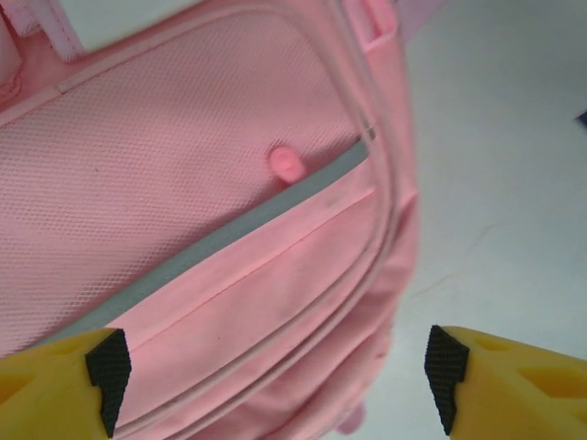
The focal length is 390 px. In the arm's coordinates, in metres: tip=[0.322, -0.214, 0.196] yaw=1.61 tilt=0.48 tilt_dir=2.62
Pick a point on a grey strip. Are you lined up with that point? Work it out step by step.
Grey strip: at (163, 274)
Going straight down, the gripper lands at: (226, 271)
Gap right in the image ≈ -0.028 m
Gap up in the image ≈ 0.001 m
Image right, in the arm's axes = (cos(yaw), sin(yaw)) = (cos(1.61), sin(1.61)) = (-0.039, 0.999)
Image up, in the arm's axes = (-sin(yaw), cos(yaw)) = (-0.999, -0.039)
Move = gap right × image right + gap up × image up = -0.028 × (-0.039, 0.999) + 0.001 × (-0.999, -0.039) = (0.000, -0.028) m
Target = tip + move = (0.322, -0.214) + (0.000, -0.028) = (0.322, -0.242) m
Length of the move = √(0.000² + (-0.028)²) = 0.028 m
Lined up (within 0.02 m)? 0.028 ≥ 0.02, so no
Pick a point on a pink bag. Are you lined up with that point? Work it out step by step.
Pink bag: at (184, 178)
Going straight down, the gripper lands at: (226, 271)
Gap right in the image ≈ -0.017 m
Gap up in the image ≈ 0.044 m
Image right, in the arm's axes = (cos(yaw), sin(yaw)) = (cos(1.61), sin(1.61)) = (-0.039, 0.999)
Image up, in the arm's axes = (-sin(yaw), cos(yaw)) = (-0.999, -0.039)
Move = gap right × image right + gap up × image up = -0.017 × (-0.039, 0.999) + 0.044 × (-0.999, -0.039) = (-0.043, -0.019) m
Target = tip + move = (0.322, -0.214) + (-0.043, -0.019) = (0.279, -0.233) m
Length of the move = √((-0.043)² + (-0.019)²) = 0.047 m
Lined up (within 0.02 m)? 0.047 ≥ 0.02, so no
